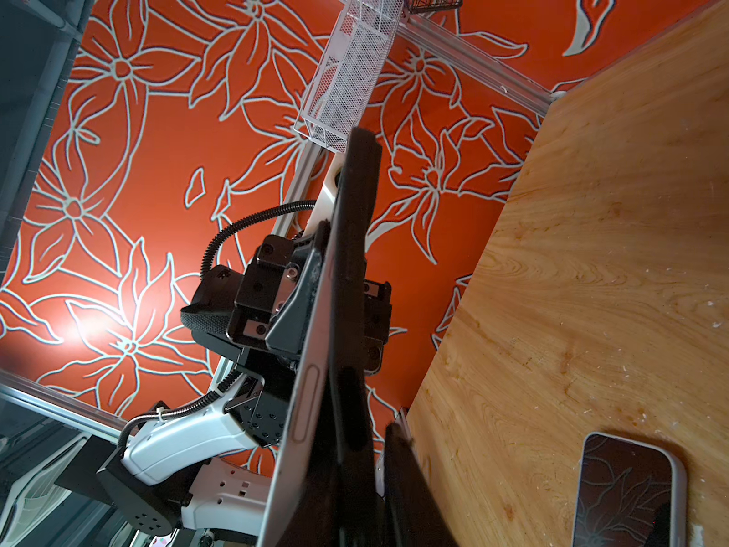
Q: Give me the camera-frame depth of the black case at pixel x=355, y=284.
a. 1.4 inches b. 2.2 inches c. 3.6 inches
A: c. 3.6 inches
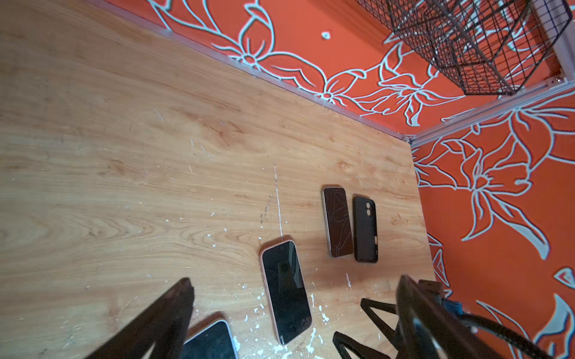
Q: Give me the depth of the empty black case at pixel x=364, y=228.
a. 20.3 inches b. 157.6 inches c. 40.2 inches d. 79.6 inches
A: a. 20.3 inches
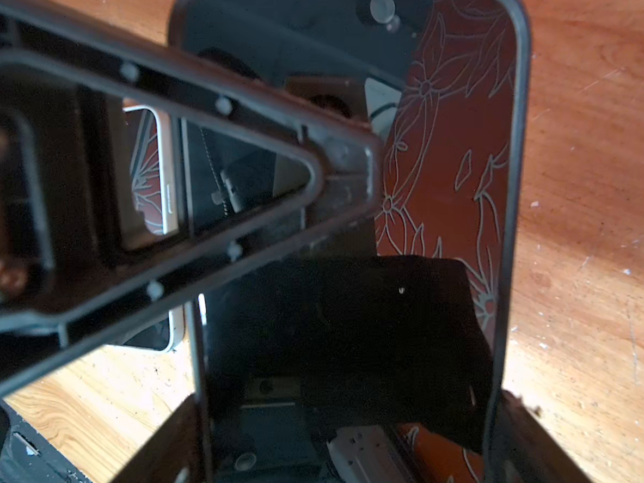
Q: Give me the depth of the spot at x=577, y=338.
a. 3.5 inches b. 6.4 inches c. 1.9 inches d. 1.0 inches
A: b. 6.4 inches
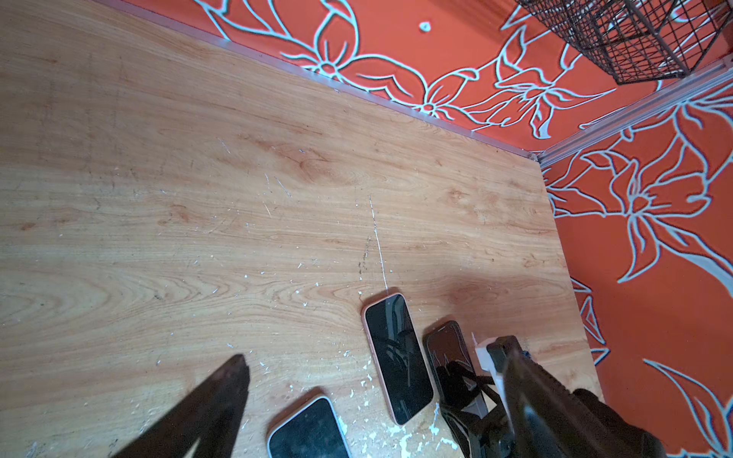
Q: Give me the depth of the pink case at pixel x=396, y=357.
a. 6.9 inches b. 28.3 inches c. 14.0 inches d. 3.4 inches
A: c. 14.0 inches
